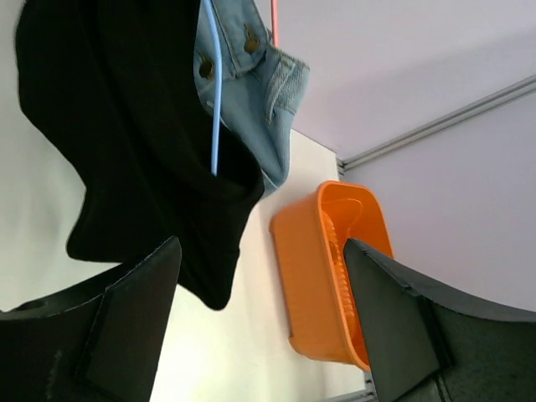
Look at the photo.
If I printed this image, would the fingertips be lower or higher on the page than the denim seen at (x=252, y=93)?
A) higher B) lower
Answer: B) lower
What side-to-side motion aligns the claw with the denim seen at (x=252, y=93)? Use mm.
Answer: 16 mm left
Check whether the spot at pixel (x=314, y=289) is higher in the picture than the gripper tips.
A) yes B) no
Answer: B) no
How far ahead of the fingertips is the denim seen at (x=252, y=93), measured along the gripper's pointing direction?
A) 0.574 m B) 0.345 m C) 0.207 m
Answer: C) 0.207 m
